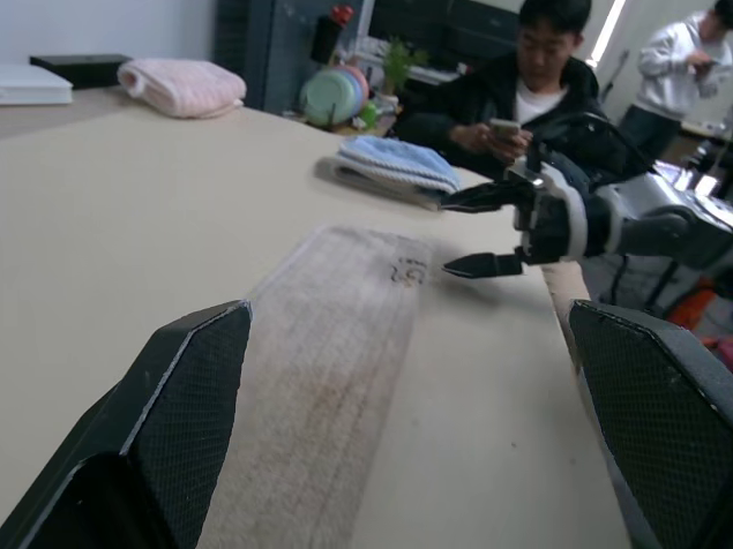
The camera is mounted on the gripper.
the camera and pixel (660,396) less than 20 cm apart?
yes
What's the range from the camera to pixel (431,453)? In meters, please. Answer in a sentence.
The depth of pixel (431,453) is 0.246 m.
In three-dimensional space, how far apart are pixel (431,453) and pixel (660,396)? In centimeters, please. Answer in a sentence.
The distance of pixel (431,453) from pixel (660,396) is about 19.2 cm.
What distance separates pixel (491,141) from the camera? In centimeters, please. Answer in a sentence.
The depth of pixel (491,141) is 105.6 cm.
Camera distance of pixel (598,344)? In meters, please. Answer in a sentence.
Pixel (598,344) appears at a camera distance of 0.091 m.
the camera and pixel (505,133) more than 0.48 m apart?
yes
